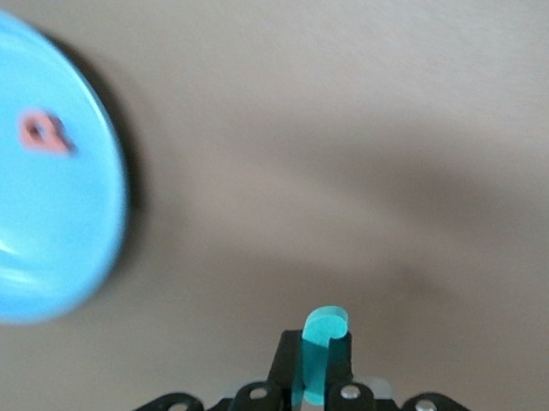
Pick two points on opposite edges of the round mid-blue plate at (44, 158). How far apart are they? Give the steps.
Real size ≈ 18.1 cm
Edge pixels: (46, 39), (46, 319)
Size in the image = 319 − 39 = 280 px
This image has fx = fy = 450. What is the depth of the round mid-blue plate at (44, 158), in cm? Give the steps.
Distance from the camera = focal length × real size ÷ size in the image = 450 × 18.1 ÷ 280 = 29.1 cm
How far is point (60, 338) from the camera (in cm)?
32.5
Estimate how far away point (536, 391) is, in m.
0.283
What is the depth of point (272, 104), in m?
0.267
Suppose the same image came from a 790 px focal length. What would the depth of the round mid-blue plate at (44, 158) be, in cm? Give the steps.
Distance from the camera = focal length × real size ÷ size in the image = 790 × 18.1 ÷ 280 = 51.1 cm
